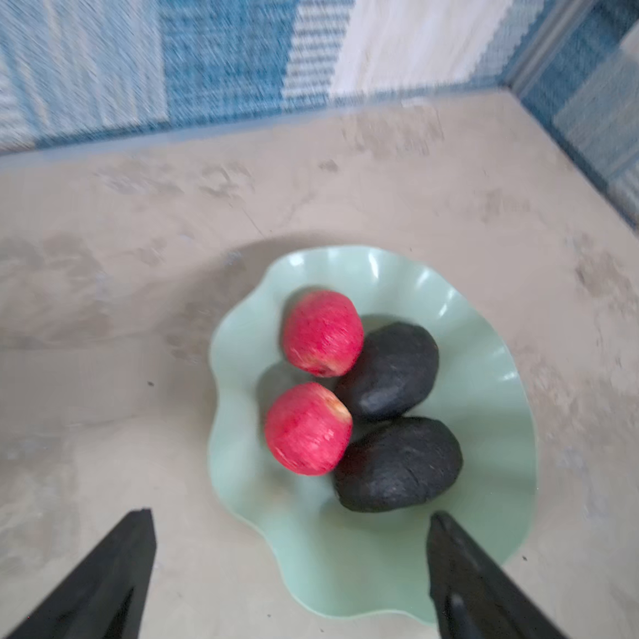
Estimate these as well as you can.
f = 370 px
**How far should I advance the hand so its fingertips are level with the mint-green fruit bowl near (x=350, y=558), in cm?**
7.7 cm.

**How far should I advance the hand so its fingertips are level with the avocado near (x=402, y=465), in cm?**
11.3 cm.

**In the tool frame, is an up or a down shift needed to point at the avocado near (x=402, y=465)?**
Down.

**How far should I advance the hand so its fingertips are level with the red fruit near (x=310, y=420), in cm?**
12.6 cm.

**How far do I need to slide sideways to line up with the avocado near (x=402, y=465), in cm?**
7.6 cm to the right.

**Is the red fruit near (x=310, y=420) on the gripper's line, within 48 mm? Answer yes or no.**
No.

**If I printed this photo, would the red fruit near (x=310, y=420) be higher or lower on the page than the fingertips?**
Higher.

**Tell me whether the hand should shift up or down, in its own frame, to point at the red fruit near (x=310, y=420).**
Down.

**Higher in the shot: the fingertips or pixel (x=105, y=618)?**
The fingertips.

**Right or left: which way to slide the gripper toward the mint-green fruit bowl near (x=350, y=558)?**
Right.

